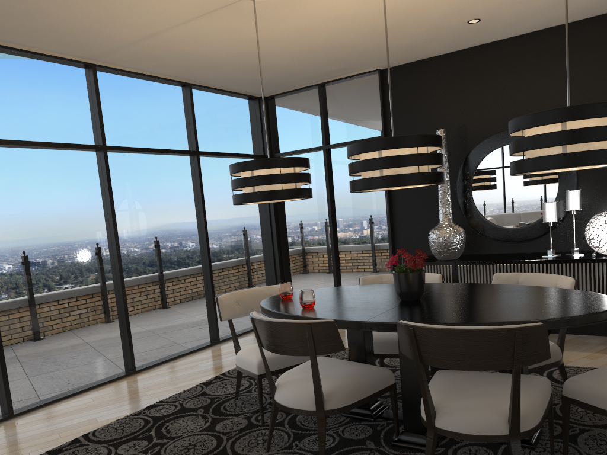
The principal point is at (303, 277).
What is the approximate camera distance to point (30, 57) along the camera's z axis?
4.06 meters

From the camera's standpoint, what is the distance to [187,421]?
11.5 feet

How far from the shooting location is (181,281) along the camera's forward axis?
5298 millimetres

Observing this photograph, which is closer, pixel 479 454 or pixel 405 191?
pixel 479 454

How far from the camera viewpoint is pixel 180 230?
5.30 meters

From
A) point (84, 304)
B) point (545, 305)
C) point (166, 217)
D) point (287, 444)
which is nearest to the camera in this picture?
point (545, 305)

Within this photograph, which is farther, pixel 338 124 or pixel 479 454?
pixel 338 124

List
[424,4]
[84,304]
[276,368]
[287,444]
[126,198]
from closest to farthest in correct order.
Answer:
[287,444] < [276,368] < [424,4] < [84,304] < [126,198]

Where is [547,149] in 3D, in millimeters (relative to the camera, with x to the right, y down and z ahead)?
(1110, -585, 2381)

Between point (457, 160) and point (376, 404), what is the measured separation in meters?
2.90

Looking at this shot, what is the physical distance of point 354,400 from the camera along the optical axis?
8.89 feet

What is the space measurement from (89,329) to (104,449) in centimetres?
158

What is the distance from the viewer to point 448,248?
4831 mm

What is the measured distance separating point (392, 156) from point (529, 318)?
106 centimetres

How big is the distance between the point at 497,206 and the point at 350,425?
9.43 ft

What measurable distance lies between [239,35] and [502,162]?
265cm

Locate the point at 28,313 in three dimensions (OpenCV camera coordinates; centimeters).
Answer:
(-212, 27, 405)

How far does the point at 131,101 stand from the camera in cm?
481

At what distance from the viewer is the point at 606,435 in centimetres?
276

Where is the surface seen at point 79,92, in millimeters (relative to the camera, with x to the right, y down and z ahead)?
(-1880, -1554, 4396)

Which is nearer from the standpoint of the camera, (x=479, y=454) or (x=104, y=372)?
(x=479, y=454)

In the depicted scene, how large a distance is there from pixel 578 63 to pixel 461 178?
1.35m

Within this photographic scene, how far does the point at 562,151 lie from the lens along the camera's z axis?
2338 millimetres
